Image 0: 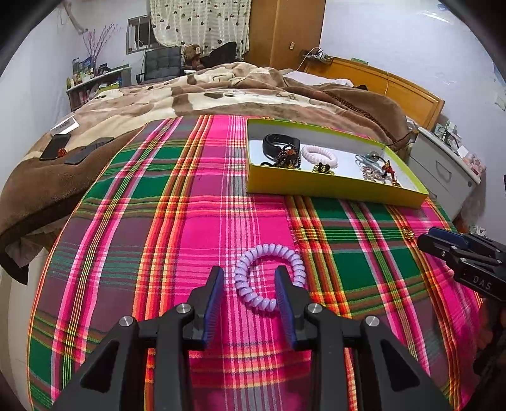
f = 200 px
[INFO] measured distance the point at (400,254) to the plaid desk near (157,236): 24.4 centimeters.
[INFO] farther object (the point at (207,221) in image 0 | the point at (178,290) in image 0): The point at (207,221) in image 0.
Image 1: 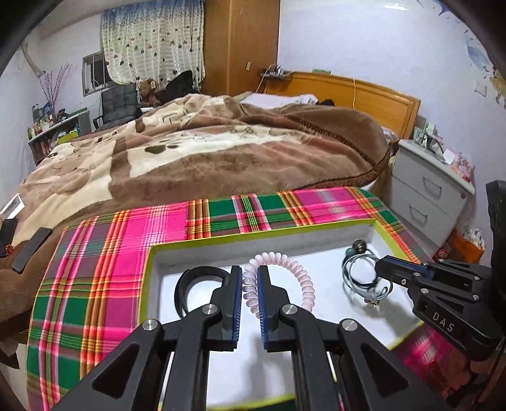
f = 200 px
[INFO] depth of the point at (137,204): 39.5 centimeters.
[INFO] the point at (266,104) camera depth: 125.0 centimeters.
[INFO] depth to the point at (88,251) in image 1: 19.9 centimeters.
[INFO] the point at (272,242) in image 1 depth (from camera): 20.8 centimeters.
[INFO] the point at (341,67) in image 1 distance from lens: 99.4 centimeters.
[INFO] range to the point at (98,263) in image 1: 18.8 centimeters.
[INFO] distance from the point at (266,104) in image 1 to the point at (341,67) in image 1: 69.0 centimeters.
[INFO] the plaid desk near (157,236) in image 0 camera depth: 15.2 centimeters.
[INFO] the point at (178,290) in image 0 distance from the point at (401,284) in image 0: 19.9 centimeters.
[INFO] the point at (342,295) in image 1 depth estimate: 17.8 centimeters.
